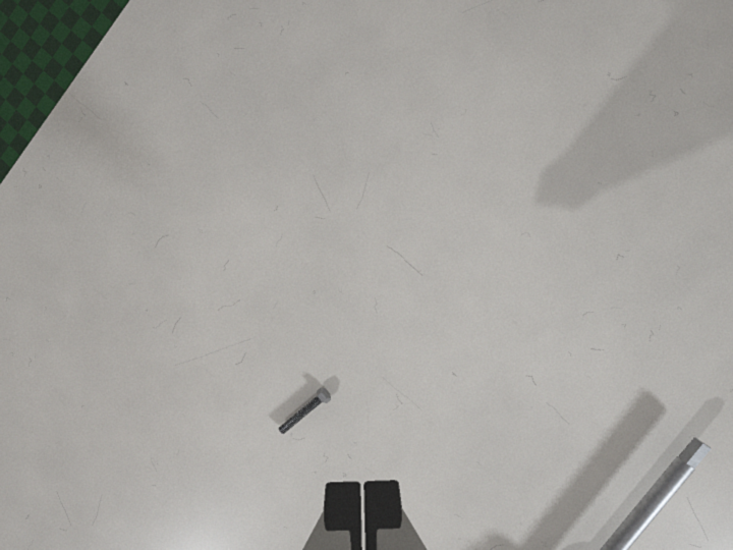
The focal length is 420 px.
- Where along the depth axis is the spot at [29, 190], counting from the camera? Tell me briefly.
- The scene depth at the spot at [29, 190] is 21.2cm.
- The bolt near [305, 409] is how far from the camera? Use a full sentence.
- From where the picture was taken, the bolt near [305, 409] is about 18.8cm away.
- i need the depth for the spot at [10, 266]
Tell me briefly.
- Measured from the camera, the spot at [10, 266] is 21.5cm away.
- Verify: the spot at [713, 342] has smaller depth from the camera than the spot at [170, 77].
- yes
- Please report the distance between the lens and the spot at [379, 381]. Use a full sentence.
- Along the camera's viewing axis, the spot at [379, 381] is 18.8cm out.
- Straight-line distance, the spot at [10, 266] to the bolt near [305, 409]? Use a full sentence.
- From the spot at [10, 266] to the bolt near [305, 409] it is 16.9cm.
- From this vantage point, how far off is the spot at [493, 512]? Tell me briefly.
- Measured from the camera, the spot at [493, 512] is 18.2cm away.
